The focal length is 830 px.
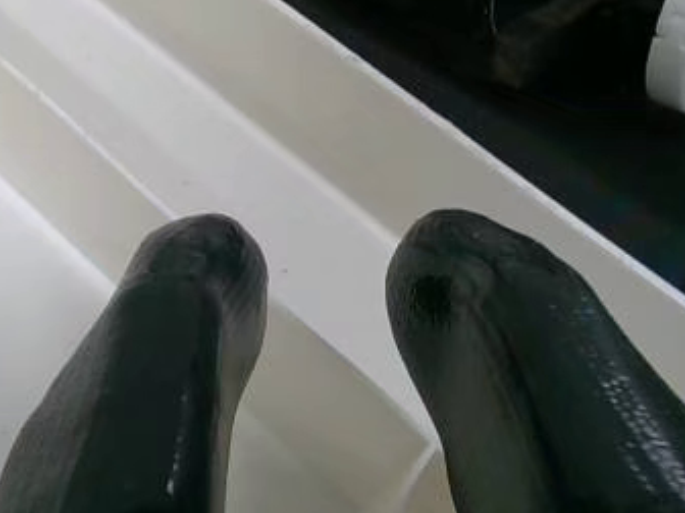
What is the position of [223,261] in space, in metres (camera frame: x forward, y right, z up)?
(0.086, -0.012, 0.000)

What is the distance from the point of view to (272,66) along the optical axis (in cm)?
17.7

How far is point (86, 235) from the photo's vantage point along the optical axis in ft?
0.513

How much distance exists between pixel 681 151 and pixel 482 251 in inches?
5.85

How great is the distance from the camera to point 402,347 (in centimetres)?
9.9

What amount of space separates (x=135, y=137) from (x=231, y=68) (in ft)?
0.088

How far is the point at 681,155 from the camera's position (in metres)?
0.212

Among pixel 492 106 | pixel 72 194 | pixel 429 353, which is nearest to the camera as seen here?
pixel 429 353

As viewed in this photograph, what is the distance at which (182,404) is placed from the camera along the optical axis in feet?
0.210

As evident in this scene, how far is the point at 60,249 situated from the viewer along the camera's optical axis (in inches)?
6.24

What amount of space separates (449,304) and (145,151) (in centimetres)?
11.1

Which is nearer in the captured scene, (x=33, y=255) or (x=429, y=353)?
(x=429, y=353)

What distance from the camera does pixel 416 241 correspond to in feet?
0.304

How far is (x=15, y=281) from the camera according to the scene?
15.2cm

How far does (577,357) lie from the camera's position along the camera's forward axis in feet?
0.228

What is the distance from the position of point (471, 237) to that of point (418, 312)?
10 millimetres

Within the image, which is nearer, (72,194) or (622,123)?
(72,194)

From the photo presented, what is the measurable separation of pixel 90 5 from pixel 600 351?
0.546 ft

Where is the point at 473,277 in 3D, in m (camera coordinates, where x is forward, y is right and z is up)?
(0.081, 0.012, -0.002)

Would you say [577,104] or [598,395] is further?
[577,104]

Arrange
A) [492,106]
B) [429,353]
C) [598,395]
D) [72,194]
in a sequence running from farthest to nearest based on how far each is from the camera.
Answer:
[492,106] → [72,194] → [429,353] → [598,395]

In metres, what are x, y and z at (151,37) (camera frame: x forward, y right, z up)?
(0.193, -0.046, 0.053)

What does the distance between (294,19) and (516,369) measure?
0.395 ft
